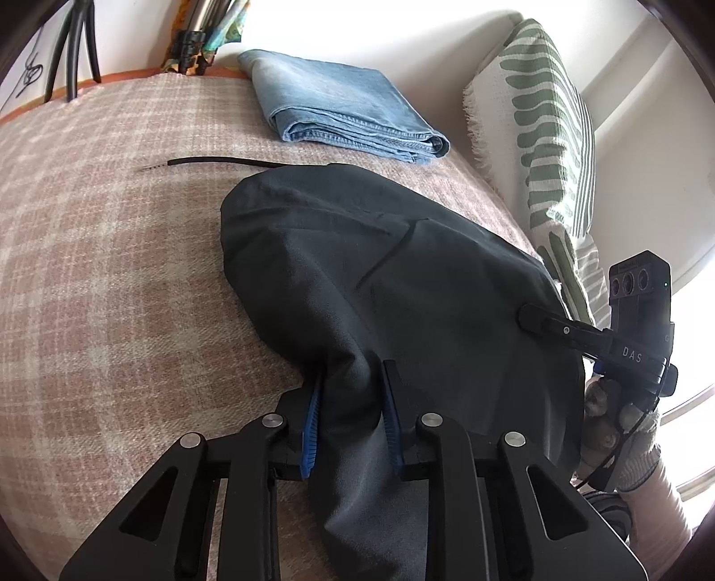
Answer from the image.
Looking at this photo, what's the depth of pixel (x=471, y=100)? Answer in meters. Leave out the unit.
0.429

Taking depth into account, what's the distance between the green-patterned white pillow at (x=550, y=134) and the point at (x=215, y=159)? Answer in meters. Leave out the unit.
0.560

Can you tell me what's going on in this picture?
A gripper is closing around a bunched part of a dark grey cloth on a checked surface, while a gloved hand holds another black device at the cloth's right side.

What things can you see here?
Dark cloth, folded denim, patterned pillow, checked cover, black grippers, gloved hand

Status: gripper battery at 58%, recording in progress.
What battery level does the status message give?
58%

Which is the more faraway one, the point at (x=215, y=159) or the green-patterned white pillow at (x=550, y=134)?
green-patterned white pillow

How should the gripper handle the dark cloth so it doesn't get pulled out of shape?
Hold it gently by a bunched fold and lift it slowly without tugging.

